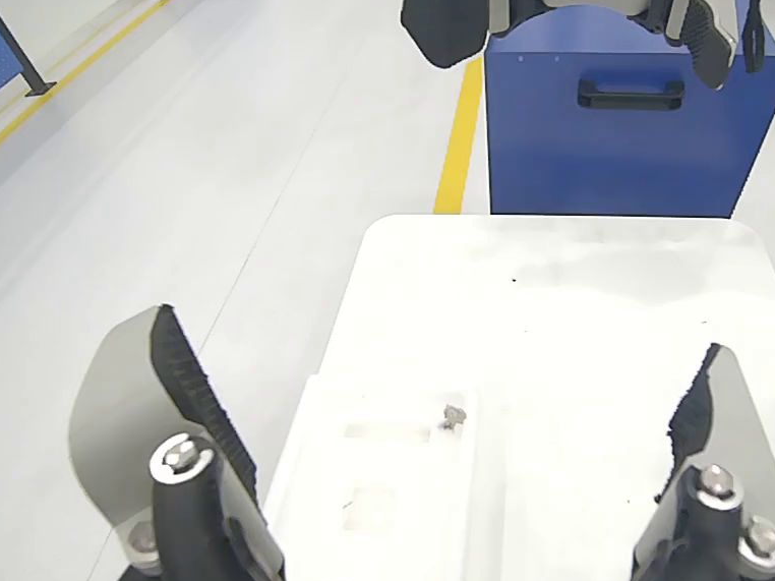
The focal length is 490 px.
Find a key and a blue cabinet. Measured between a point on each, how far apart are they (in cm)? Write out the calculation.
Key: pixel (451, 417), depth ≈ 52.2 cm
Blue cabinet: pixel (633, 130), depth ≈ 70.5 cm
Offset across the image ≈ 46.6 cm
Depth offset = 70.5 - 52.2 = 18.3 cm
Straight-line distance = sqrt(offset across the image^2 + depth offset^2) = sqrt(46.6^2 + 18.3^2) = 50.1 cm
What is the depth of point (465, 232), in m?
0.756
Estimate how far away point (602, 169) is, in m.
0.762
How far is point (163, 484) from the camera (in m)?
0.075
